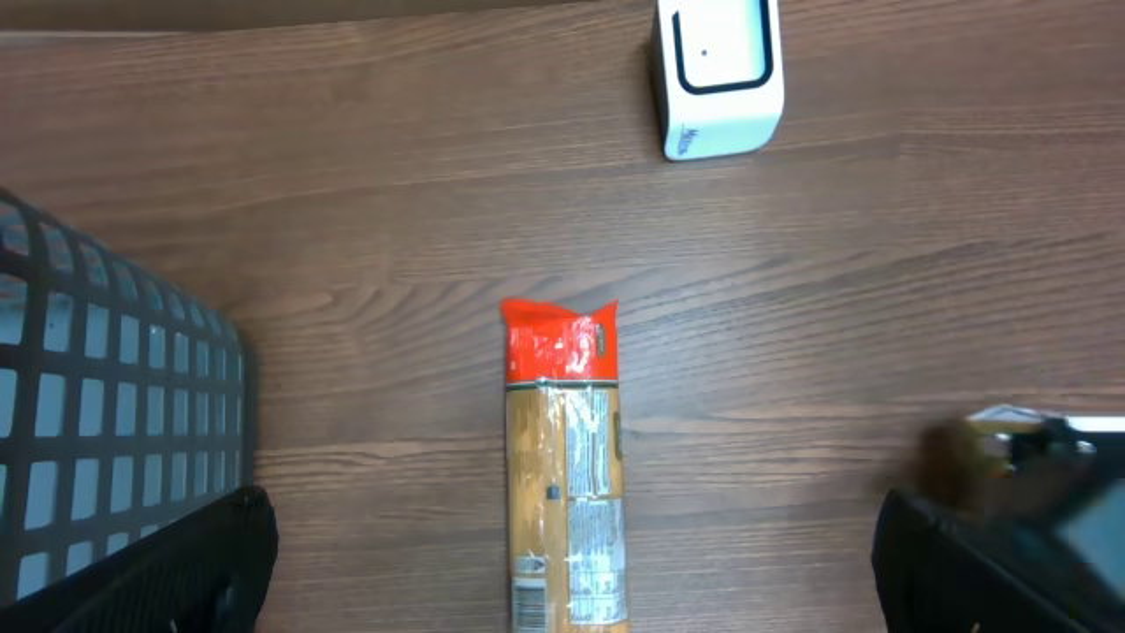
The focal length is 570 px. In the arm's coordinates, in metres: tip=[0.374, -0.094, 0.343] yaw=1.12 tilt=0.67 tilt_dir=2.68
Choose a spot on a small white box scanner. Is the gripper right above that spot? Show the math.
Small white box scanner: pixel (716, 36)
Spot straight below the gripper: (560, 463)
Gap right in the image ≈ 0.112 m
Gap up in the image ≈ 0.313 m
Image right, in the arm's axes = (cos(yaw), sin(yaw)) = (cos(1.12), sin(1.12)) = (0.436, 0.900)
Image up, in the arm's axes = (-sin(yaw), cos(yaw)) = (-0.900, 0.436)
Move = gap right × image right + gap up × image up = 0.112 × (0.436, 0.900) + 0.313 × (-0.900, 0.436) = (-0.233, 0.237) m
New position = tip + move = (0.374, -0.094) + (-0.233, 0.237) = (0.141, 0.143) m
Length of the move = √((-0.233)² + 0.237²) = 0.332 m
Lined up (within 0.02 m)? 0.332 ≥ 0.02, so no
